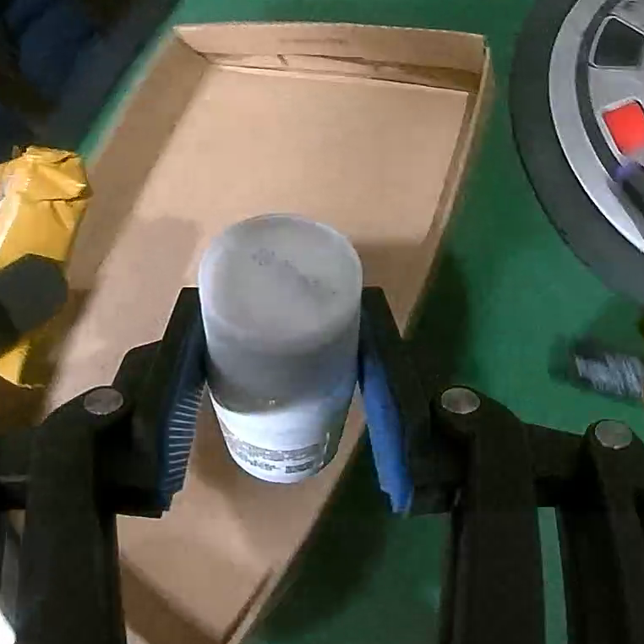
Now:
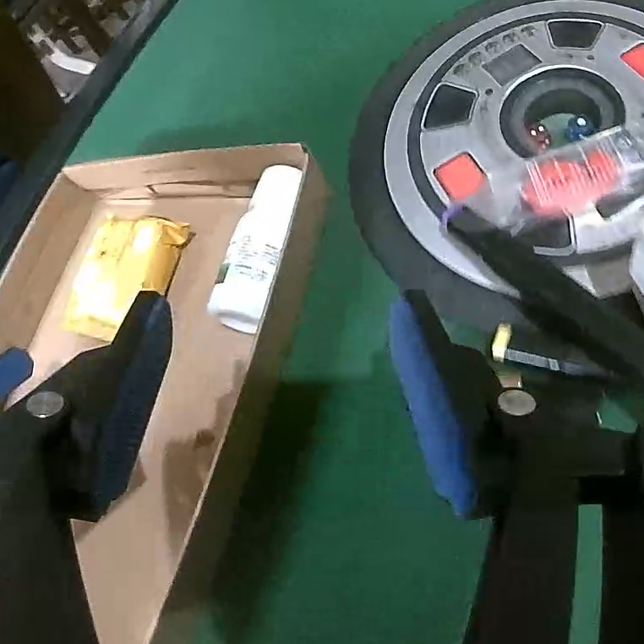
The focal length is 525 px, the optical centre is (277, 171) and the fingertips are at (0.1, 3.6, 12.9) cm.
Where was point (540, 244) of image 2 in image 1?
out of view
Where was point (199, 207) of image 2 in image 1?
[337, 86]
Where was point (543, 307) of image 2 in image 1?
out of view
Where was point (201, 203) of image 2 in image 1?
[340, 82]
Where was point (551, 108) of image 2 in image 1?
out of view
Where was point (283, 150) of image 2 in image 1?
[455, 39]
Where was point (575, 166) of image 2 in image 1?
out of view
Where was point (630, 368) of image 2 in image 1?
out of view
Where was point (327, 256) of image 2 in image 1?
[480, 175]
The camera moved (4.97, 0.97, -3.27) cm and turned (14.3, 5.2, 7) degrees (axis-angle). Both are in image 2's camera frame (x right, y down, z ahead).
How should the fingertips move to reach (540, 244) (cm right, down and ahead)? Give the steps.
Match in image 1: out of view, so can't triangulate
Depth: about 19.9 cm
Right of the camera: about 11.1 cm
Down from the camera: about 3.1 cm
Offset = (right, down, depth) - fingertips = (11.1, 3.1, 19.9) - (0.1, 3.6, 12.9) = (11.0, -0.5, 7.0) cm
Between the fingers? no
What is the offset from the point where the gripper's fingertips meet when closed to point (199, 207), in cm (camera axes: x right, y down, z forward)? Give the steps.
Match in image 1: (337, 86)
Lens distortion: small
With the camera's turn undone = (337, 86) rotated by (-14.3, -5.2, -7) degrees = (286, 214)
Shift in x = 286 - 199 = 87 px
Pixels from centre = 286 - 277 = 9 px
Depth = (focal length * move right - pixels from centre * move ahead) / shift = (525 * 4.97 - 9 * (-3.27)) / 87 = (2609.25 - (-29.43)) / 87 = 2638.68 / 87 = 30.3 cm
Right of the camera = (x - centre x) * depth / focal length = (199 - 277) * 30.3 / 525 = -4.5 cm
Down from the camera = (y - centre y) * depth / focal length = (207 - 171) * 30.3 / 525 = 2.1 cm
Offset = (right, down, depth) - fingertips = (-4.5, 2.1, 30.3) - (0.1, 3.6, 12.9) = (-4.6, -1.5, 17.4) cm
Between the fingers? no
